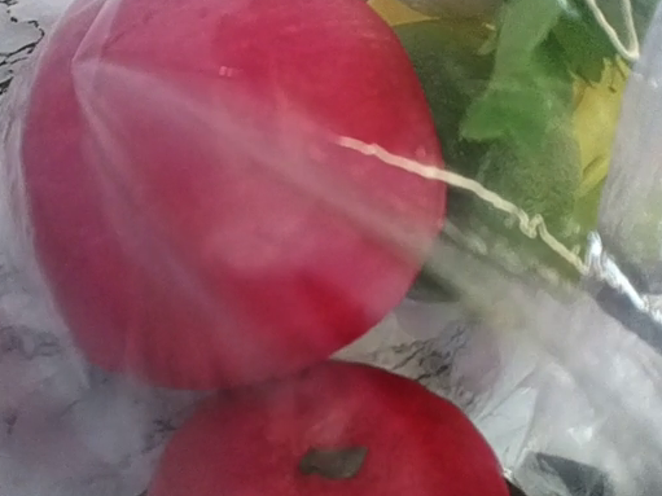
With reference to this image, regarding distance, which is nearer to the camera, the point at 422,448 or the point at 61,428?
the point at 422,448

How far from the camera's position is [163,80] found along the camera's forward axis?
0.078 metres

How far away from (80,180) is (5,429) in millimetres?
66

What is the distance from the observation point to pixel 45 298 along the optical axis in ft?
0.307

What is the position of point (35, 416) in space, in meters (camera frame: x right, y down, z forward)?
(-0.074, 0.041, 0.087)

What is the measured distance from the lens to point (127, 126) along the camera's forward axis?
78 millimetres

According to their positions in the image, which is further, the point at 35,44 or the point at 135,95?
the point at 35,44

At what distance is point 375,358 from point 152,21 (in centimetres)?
11.5

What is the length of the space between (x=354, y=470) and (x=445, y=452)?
0.67 inches

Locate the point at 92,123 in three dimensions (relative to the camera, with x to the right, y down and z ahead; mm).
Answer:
(-48, -26, 78)

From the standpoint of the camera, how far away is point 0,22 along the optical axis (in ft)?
0.303

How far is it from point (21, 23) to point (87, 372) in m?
0.103

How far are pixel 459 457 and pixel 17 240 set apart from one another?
0.112m

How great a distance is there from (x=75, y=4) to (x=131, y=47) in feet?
0.182

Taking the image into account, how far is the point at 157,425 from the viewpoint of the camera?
0.102 metres

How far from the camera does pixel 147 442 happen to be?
100 millimetres

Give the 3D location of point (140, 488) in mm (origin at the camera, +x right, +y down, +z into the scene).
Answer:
(-51, 63, 96)

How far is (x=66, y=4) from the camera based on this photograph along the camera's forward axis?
0.103 m

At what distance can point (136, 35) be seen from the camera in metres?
0.079

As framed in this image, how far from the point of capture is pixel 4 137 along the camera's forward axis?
92 millimetres
